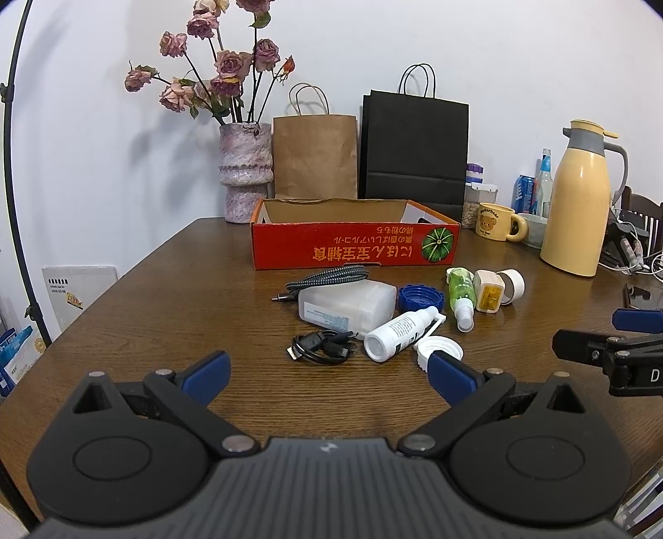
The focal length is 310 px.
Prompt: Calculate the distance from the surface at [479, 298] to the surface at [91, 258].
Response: 113.2 centimetres

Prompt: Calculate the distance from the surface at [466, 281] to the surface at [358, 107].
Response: 59.2 centimetres

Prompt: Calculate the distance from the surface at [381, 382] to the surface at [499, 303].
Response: 20.2 centimetres

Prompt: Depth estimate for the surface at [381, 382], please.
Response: 24.2 centimetres

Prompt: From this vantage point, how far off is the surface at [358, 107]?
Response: 72.8 centimetres

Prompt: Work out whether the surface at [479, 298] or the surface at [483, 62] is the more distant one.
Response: the surface at [483, 62]

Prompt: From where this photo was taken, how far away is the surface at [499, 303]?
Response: 34.2 centimetres

